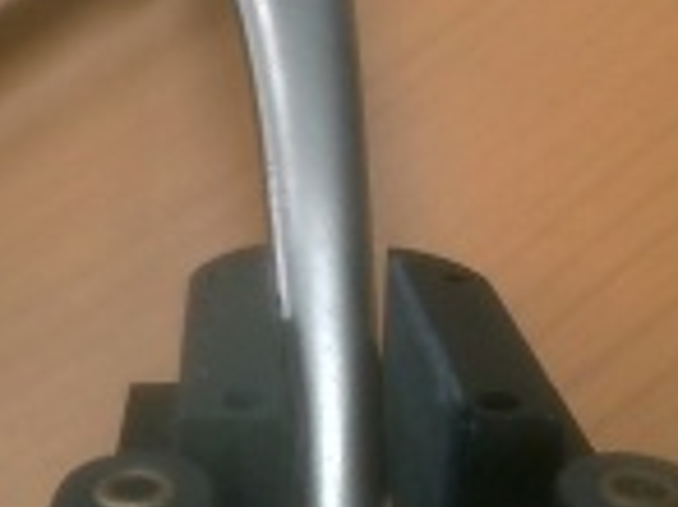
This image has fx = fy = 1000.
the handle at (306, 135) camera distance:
10 cm
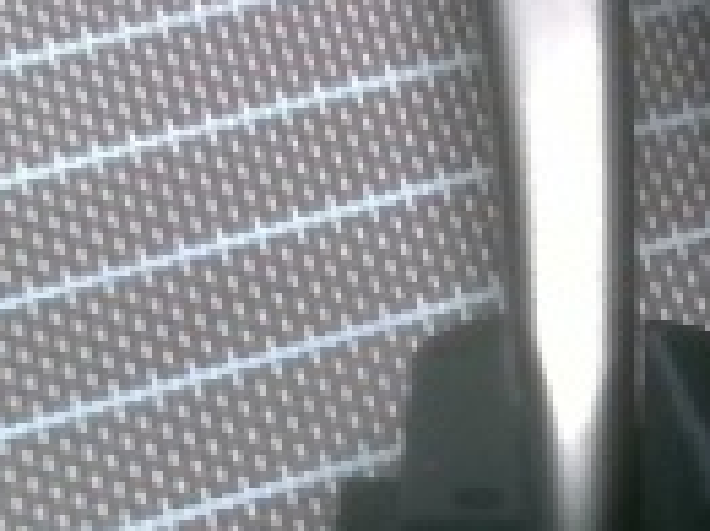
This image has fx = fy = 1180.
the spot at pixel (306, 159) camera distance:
13 cm
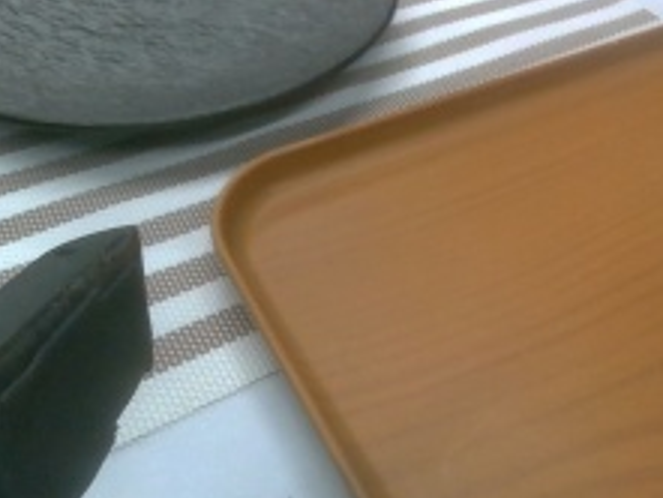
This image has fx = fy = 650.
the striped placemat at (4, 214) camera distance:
21 cm
